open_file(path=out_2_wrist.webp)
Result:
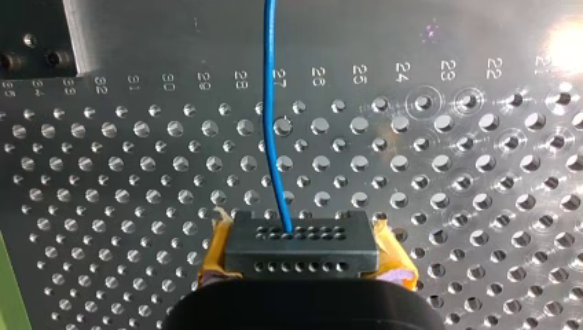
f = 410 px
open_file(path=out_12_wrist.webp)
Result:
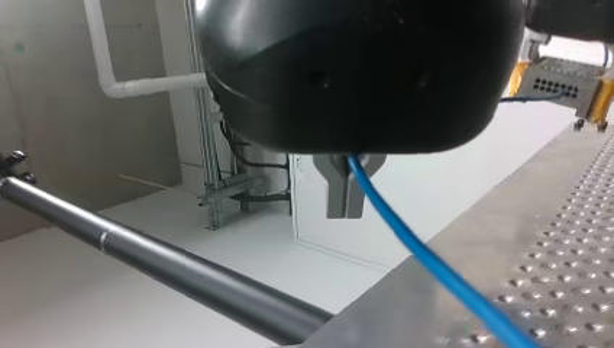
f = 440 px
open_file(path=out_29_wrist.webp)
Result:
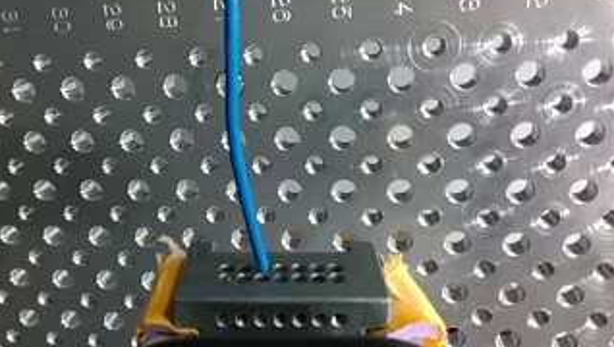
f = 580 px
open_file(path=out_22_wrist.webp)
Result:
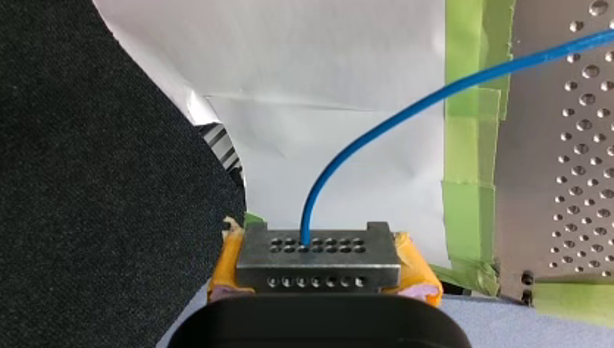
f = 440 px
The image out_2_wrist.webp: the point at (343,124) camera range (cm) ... 20.9
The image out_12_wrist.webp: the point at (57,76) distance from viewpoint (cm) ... 200.4
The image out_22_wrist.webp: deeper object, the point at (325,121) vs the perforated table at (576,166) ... point at (325,121)
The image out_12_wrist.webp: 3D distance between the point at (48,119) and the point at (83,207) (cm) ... 188.3
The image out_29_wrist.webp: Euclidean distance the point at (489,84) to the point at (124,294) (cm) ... 16.4
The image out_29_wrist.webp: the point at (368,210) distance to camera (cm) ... 21.6
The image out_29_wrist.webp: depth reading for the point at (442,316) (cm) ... 22.5
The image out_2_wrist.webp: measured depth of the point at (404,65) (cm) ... 19.5
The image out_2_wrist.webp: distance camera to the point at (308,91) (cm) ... 20.7
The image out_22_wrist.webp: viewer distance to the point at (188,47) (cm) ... 45.0
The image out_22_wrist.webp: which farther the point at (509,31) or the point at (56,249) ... point at (56,249)
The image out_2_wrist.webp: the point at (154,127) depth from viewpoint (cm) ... 22.9
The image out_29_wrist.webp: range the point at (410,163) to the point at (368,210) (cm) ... 2.4
